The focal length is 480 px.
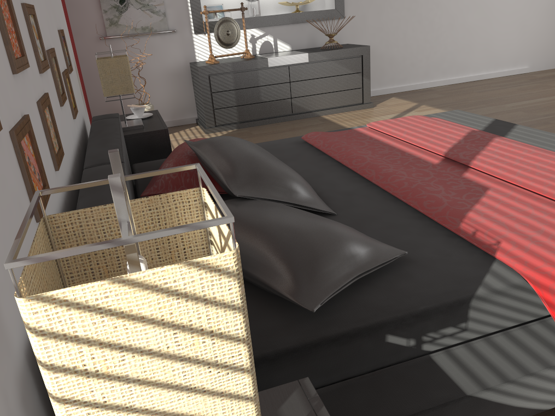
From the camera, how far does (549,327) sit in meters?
1.28

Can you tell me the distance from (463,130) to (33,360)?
2.27 meters

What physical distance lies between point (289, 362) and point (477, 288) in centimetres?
54

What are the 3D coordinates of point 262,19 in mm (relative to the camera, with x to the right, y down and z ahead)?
(-148, -1890, 4858)

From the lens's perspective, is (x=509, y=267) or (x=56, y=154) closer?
(x=509, y=267)

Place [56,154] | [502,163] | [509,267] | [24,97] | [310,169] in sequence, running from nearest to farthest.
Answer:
1. [24,97]
2. [509,267]
3. [56,154]
4. [502,163]
5. [310,169]

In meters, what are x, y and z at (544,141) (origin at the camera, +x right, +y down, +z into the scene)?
(1.31, -0.32, 2.38)

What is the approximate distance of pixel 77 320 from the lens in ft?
1.28

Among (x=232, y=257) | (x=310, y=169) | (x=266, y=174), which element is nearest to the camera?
(x=232, y=257)

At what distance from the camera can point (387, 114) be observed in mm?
4608

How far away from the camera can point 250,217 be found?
4.73 feet

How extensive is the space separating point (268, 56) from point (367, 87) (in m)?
1.05

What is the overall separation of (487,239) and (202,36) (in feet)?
13.1

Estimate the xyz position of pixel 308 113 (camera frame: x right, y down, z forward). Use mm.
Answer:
(305, -922, 4754)

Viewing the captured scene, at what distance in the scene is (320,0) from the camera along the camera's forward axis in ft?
17.2

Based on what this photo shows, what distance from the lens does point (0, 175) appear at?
0.84 meters

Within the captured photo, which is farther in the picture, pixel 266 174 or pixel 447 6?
pixel 447 6

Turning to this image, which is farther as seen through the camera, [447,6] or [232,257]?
[447,6]

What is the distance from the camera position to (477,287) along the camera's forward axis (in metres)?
1.27

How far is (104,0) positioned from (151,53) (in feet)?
1.96

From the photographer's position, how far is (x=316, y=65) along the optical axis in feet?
15.2

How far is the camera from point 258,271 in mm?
1282

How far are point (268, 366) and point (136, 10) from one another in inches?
167
